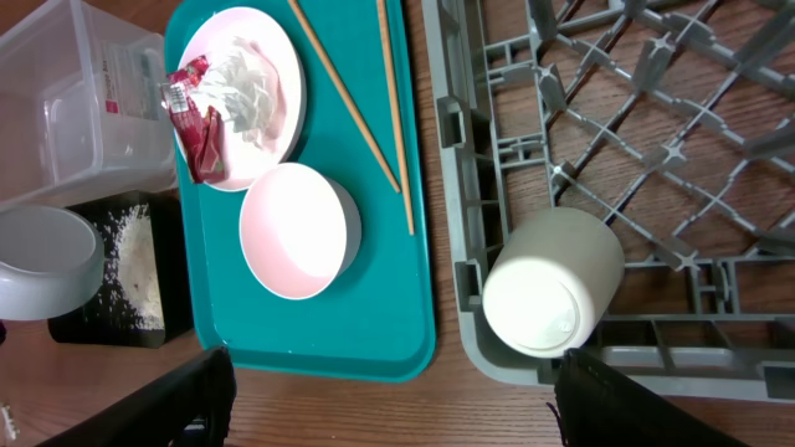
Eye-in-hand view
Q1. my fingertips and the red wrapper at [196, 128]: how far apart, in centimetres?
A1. About 42.1 centimetres.

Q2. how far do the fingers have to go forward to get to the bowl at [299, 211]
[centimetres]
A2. About 28.8 centimetres.

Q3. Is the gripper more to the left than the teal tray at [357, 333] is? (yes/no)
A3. No.

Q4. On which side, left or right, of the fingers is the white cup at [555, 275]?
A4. Right.

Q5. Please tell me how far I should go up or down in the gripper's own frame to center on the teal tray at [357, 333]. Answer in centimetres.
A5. 18.5 centimetres down.

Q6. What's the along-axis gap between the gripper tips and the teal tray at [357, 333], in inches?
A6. About 9.2 inches.

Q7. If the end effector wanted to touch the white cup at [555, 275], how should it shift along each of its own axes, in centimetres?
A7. 7.9 centimetres right, 3.4 centimetres down and 9.7 centimetres forward.

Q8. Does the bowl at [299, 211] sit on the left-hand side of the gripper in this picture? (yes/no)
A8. Yes.

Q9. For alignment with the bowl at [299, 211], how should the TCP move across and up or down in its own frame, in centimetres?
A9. 9.3 centimetres left and 8.2 centimetres down.

